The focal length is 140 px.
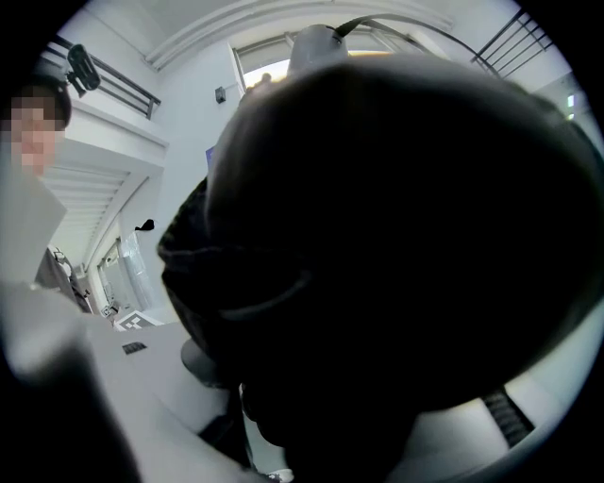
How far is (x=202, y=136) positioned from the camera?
898 millimetres

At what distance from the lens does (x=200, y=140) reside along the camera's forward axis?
899mm

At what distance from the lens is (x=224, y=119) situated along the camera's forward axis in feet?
3.095
